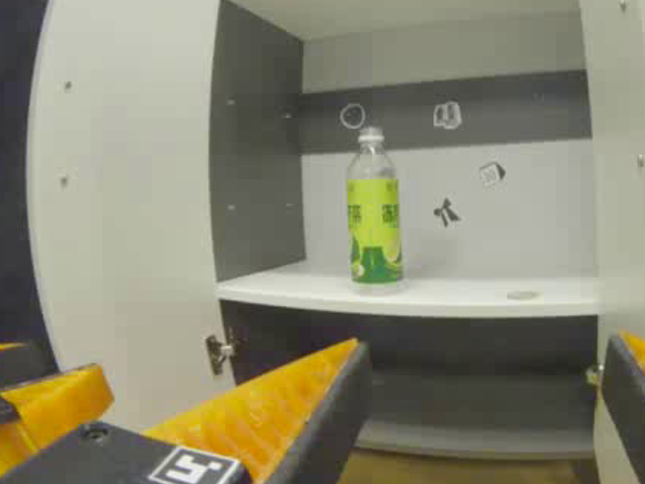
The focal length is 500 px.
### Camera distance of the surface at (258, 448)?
10.3cm.

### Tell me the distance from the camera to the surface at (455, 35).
70.1cm.

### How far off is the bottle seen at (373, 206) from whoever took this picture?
57.6cm.

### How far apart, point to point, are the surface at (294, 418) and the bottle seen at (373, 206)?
47.5cm.

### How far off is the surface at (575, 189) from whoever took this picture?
66.9cm.

